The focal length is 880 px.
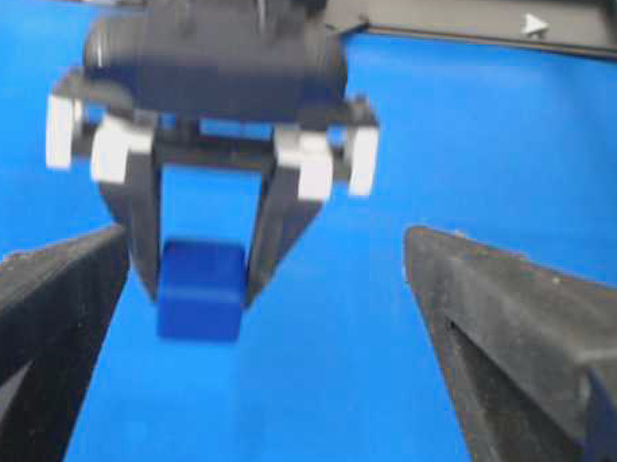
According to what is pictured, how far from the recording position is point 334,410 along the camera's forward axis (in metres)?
0.479

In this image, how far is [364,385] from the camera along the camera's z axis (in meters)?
0.495

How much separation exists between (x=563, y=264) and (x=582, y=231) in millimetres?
43

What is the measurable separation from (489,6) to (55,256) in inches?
31.79

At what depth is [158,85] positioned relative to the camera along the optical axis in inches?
11.17

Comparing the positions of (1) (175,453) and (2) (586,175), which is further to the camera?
(2) (586,175)

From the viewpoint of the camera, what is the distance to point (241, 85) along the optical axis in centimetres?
28.5

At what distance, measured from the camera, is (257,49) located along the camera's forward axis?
285 mm

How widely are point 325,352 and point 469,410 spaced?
382mm

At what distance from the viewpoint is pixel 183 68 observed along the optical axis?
28.1cm

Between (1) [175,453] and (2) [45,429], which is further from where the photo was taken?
(1) [175,453]

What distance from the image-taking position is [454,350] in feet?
0.444

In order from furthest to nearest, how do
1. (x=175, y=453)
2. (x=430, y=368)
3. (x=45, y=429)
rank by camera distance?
(x=430, y=368), (x=175, y=453), (x=45, y=429)

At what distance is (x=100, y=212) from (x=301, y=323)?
154 mm

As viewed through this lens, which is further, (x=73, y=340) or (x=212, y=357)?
(x=212, y=357)

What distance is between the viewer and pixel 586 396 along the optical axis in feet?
0.300

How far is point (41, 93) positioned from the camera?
0.655 m

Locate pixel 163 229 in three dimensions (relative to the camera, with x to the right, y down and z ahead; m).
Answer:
(-0.094, -0.001, 0.565)

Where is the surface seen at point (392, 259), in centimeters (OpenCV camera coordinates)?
(5.5, 1.9, 58.0)

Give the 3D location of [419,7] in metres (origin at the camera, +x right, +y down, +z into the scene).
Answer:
(0.107, -0.216, 0.844)

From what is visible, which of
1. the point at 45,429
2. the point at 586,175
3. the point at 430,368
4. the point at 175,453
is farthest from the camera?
the point at 586,175

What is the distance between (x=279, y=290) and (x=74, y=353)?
0.411 m

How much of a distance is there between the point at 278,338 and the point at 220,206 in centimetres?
12.0
